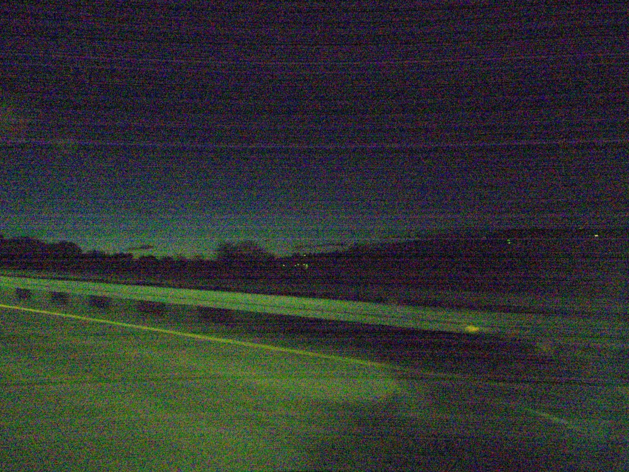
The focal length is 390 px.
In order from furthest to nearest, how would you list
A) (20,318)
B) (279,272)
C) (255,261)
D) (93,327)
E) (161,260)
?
(279,272) > (255,261) > (161,260) > (20,318) > (93,327)

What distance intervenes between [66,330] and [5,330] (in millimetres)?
1071

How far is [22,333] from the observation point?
6.59 m

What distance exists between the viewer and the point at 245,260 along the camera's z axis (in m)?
44.2

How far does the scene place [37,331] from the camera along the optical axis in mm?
6738

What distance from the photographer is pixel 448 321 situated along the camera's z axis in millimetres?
56463

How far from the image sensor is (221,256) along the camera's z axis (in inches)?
1760

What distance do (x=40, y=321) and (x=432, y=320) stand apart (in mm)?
55834

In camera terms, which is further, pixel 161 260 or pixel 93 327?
pixel 161 260

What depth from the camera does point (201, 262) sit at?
36710 millimetres

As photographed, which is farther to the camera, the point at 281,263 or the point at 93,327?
the point at 281,263

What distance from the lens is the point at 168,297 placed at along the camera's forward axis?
795 centimetres

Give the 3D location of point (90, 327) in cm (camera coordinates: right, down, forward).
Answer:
(-423, 166, 713)

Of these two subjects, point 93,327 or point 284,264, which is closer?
point 93,327

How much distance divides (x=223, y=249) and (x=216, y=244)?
1102mm

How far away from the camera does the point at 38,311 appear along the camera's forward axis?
29.5 ft

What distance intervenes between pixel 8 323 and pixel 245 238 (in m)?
37.0

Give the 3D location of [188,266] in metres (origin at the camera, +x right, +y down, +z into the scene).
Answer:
(-12.01, 2.82, 36.21)

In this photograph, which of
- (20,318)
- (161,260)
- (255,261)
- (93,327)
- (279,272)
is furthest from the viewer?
(279,272)

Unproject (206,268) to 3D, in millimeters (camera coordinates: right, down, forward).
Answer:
(-10501, 3086, 36866)

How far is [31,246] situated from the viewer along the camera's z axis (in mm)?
30626

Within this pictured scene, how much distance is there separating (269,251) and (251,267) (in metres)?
5.98

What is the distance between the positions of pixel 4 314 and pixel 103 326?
3260 mm
